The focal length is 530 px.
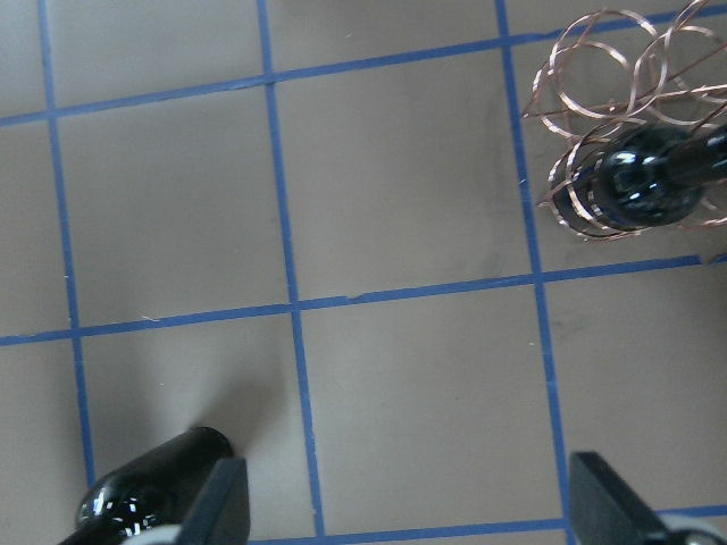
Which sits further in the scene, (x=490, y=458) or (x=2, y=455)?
(x=2, y=455)

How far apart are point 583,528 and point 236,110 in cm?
51.2

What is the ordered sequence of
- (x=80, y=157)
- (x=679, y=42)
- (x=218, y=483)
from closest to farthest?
(x=218, y=483) → (x=679, y=42) → (x=80, y=157)

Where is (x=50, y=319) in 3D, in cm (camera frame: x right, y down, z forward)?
(-34.5, 5.5, 56.5)

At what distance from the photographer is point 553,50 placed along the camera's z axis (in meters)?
0.505

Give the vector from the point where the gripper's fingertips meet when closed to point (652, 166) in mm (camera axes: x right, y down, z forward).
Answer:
(168, -125, 172)

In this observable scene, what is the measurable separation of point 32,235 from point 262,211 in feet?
0.848

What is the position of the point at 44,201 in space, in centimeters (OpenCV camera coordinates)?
(-35.3, -7.3, 56.8)

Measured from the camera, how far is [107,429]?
21.93 inches

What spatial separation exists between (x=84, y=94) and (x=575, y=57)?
513 millimetres

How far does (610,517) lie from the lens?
0.121 meters

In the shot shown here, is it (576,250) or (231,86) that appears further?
(231,86)

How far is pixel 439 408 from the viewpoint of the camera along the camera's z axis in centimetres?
52.3

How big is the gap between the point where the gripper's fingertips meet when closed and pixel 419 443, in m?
0.384

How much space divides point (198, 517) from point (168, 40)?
0.563 metres

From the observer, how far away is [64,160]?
56.6 centimetres

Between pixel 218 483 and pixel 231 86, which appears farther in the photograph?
pixel 231 86

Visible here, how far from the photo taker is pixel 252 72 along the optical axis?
54.8 cm

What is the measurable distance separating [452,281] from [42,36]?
0.518 meters

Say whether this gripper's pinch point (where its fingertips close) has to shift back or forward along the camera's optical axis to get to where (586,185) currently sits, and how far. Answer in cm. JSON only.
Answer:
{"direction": "forward", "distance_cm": 23.8}

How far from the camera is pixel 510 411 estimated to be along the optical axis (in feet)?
1.694

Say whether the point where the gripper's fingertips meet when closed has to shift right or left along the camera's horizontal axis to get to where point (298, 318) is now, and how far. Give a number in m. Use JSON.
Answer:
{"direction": "left", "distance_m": 0.085}

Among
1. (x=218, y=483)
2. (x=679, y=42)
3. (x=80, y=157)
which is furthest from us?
(x=80, y=157)

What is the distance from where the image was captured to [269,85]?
546 mm

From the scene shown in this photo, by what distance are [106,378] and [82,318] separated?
70mm

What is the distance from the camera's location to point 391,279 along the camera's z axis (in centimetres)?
53.0

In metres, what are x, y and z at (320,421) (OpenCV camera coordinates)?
(-0.050, 0.156, 0.535)
